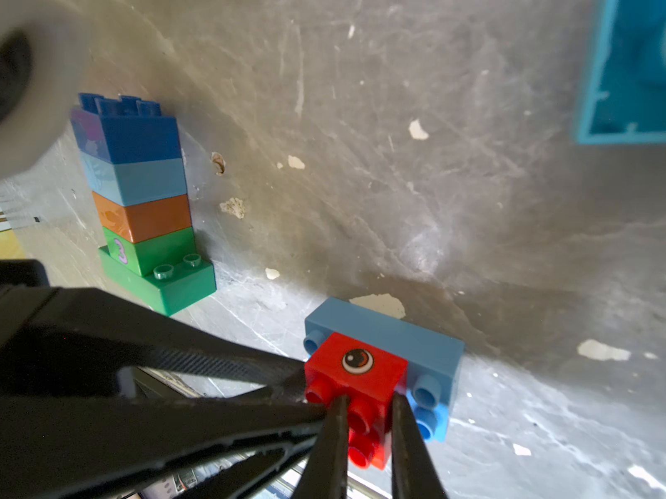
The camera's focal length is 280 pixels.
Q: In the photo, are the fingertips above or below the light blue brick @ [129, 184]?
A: The fingertips appear below the light blue brick @ [129, 184] in the photo.
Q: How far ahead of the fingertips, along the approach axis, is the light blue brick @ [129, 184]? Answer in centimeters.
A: Still 6.2 cm.
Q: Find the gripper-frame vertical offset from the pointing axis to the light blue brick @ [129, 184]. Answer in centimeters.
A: It's 5.7 cm up in the gripper's frame.
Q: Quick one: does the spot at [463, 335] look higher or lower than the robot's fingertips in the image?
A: The spot at [463, 335] is higher in the image.
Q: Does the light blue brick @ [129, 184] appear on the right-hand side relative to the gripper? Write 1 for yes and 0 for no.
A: 0
